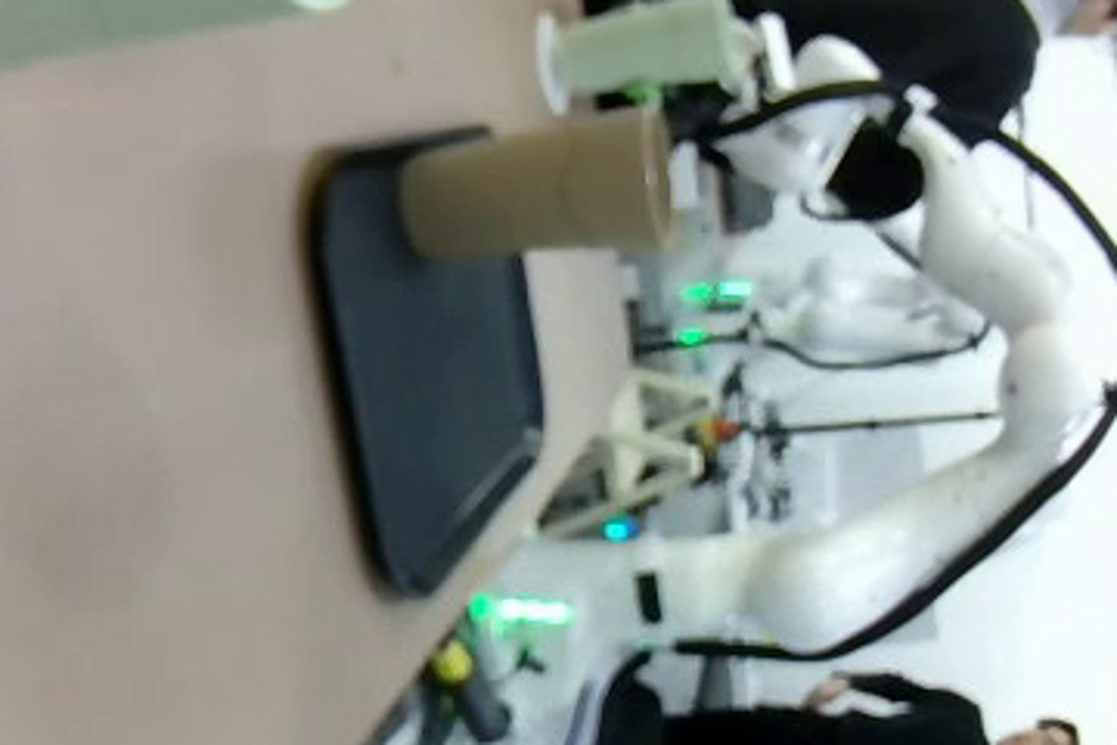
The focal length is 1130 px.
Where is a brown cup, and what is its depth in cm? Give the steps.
Pixel: (578, 184)
Edge pixels: (533, 132), (538, 247)
Size in the image = sqrt((538 - 533)^2 + (247 - 132)^2) = 115 px
Real size ≈ 6.2 cm
Depth = focal length * real size / size in the image = 1130 * 6.2 / 115 = 60.9 cm
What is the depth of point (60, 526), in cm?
39.8
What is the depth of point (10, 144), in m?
0.375
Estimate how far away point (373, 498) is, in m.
0.600
